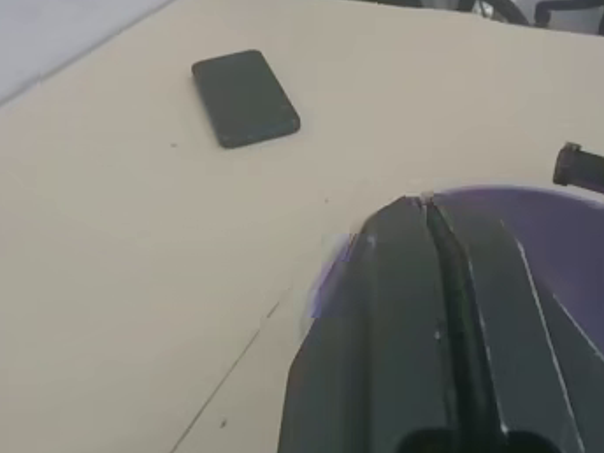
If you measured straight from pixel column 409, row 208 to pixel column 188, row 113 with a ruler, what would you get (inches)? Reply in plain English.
Approximately 22.6 inches.
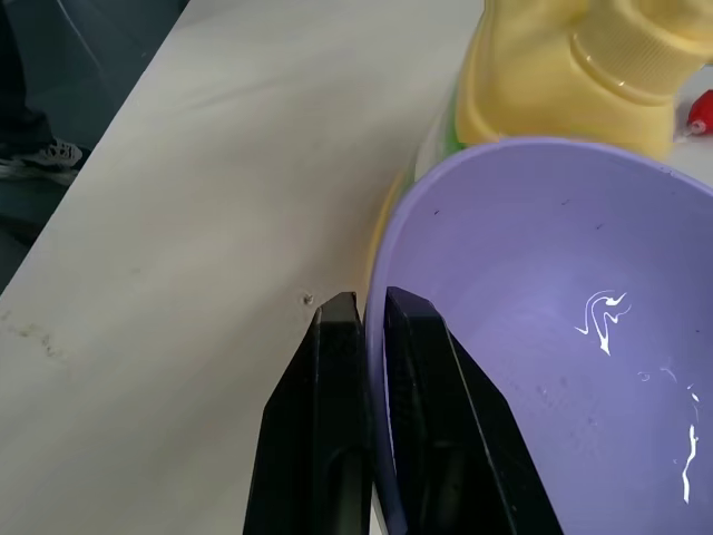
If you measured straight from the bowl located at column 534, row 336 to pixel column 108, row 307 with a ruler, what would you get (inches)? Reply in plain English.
Approximately 7.6 inches.
